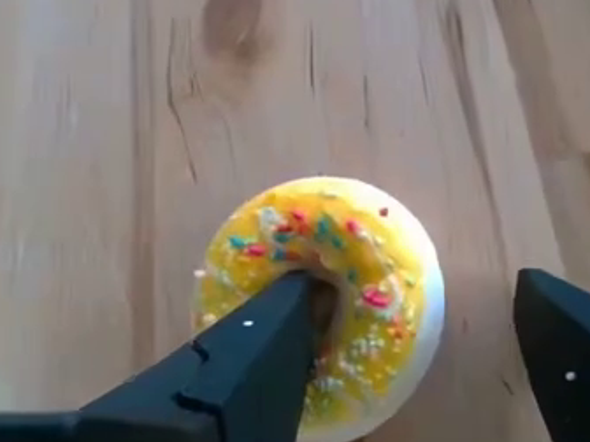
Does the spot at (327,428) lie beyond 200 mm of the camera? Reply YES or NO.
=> NO
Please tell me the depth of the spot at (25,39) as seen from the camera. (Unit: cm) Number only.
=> 17.4
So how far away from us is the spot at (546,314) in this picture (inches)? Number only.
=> 3.4
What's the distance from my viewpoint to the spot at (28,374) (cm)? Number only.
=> 14.0
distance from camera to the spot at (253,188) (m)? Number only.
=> 0.134
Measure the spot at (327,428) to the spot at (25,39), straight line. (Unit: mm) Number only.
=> 143
